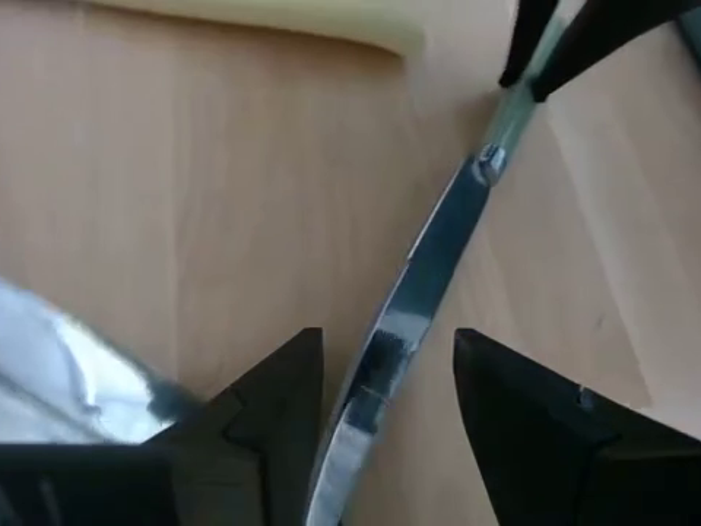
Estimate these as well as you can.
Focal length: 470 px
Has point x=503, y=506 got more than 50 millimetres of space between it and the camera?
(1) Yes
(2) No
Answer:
(1) Yes
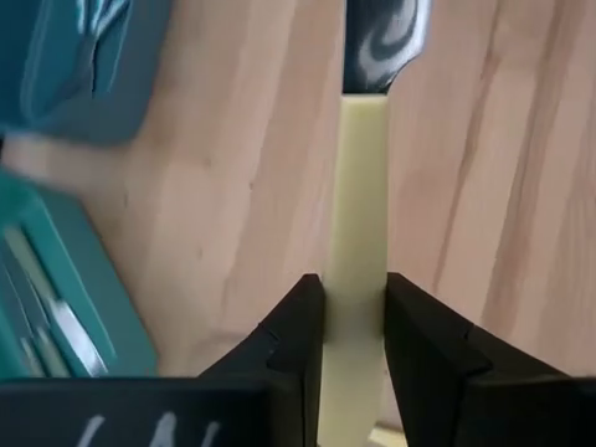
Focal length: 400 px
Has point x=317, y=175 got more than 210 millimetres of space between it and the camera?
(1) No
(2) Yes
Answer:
(2) Yes
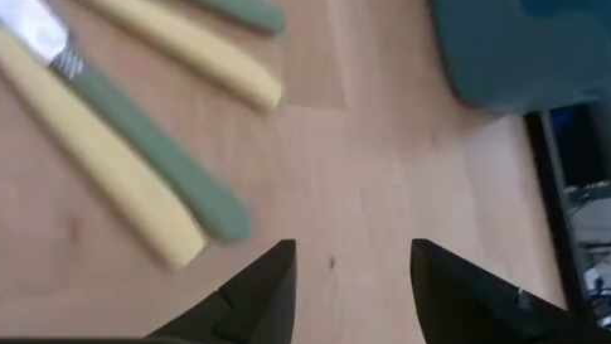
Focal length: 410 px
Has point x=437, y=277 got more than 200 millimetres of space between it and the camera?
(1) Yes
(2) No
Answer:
(2) No
